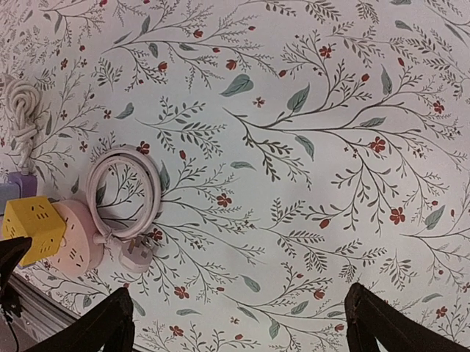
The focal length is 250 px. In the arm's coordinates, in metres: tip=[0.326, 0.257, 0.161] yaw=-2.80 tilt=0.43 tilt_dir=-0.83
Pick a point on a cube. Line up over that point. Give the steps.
Cube: pixel (31, 216)
Spot straight below the gripper: (265, 222)
Gap right in the picture ≈ -0.252 m
Gap up in the picture ≈ 0.006 m
Picture right, in the arm's axes = (cos(yaw), sin(yaw)) = (cos(-2.80), sin(-2.80)) = (-0.942, -0.335)
Picture up, in the arm's axes = (-sin(yaw), cos(yaw)) = (0.335, -0.942)
Move = gap right * picture right + gap up * picture up = -0.252 * (-0.942, -0.335) + 0.006 * (0.335, -0.942) = (0.239, 0.079) m
Target = tip + move = (0.326, 0.257) + (0.239, 0.079) = (0.565, 0.336) m
Length of the move = sqrt(0.239^2 + 0.079^2) = 0.252 m
Already lined up (within 0.02 m)? 0.252 >= 0.02, so no
